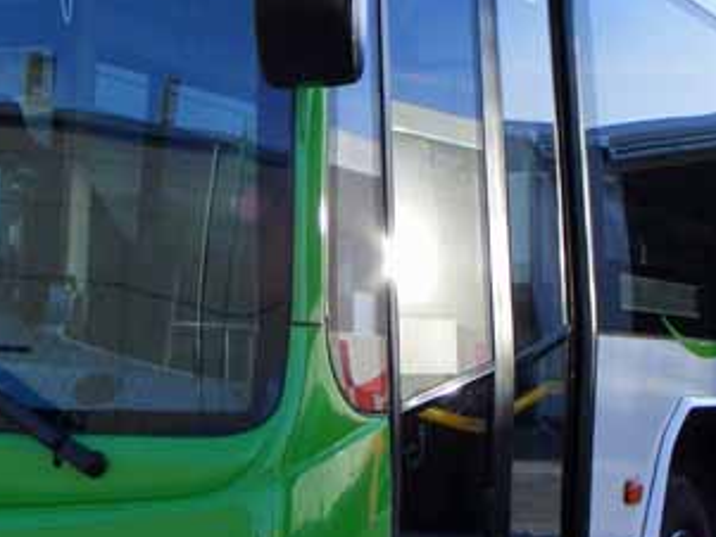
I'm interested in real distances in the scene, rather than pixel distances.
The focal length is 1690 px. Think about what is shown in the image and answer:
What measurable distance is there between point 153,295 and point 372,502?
2.21 feet

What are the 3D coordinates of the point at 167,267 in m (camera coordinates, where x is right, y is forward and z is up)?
(-0.43, 3.79, 0.00)

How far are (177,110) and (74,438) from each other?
781 mm

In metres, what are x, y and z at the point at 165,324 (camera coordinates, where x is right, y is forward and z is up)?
(-0.43, 3.76, -0.12)

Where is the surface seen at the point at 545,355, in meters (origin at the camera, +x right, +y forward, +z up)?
(0.55, 4.99, -0.25)

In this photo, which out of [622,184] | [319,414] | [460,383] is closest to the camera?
[319,414]

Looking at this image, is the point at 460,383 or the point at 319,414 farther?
the point at 460,383

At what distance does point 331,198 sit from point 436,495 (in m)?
0.91

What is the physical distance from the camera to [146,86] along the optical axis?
12.7 ft

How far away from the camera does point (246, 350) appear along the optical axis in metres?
3.70

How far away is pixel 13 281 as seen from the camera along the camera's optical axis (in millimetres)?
3850

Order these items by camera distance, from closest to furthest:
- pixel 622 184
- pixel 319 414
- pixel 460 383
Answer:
pixel 319 414
pixel 460 383
pixel 622 184

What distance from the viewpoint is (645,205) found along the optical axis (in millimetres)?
5866

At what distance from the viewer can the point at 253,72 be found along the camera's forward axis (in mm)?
3796

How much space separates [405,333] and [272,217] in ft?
1.85

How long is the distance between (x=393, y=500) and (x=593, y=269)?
166 centimetres

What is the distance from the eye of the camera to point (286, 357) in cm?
368

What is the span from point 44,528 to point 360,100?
122 cm

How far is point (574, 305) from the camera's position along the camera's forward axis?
5208mm

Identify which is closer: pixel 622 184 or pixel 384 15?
pixel 384 15

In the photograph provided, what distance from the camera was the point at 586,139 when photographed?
5.42 m

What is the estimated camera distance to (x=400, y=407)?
4.00m

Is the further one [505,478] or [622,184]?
[622,184]
